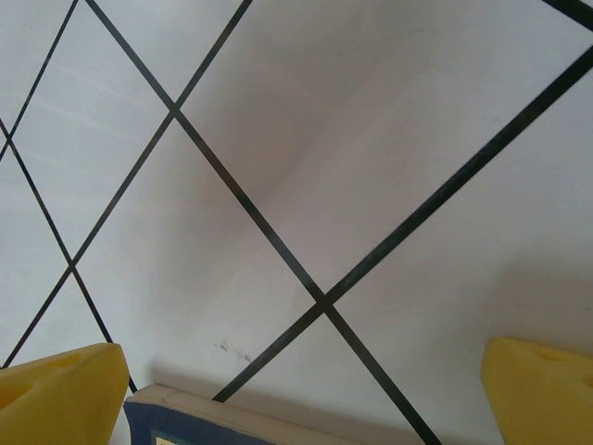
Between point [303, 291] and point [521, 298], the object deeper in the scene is point [303, 291].
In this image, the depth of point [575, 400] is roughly 6.3 cm.
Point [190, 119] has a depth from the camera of 14.8 cm.
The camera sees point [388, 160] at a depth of 10.9 cm.
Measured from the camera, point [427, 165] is 10.3 cm away.
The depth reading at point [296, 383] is 12.3 cm.
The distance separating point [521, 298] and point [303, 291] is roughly 6.2 cm.
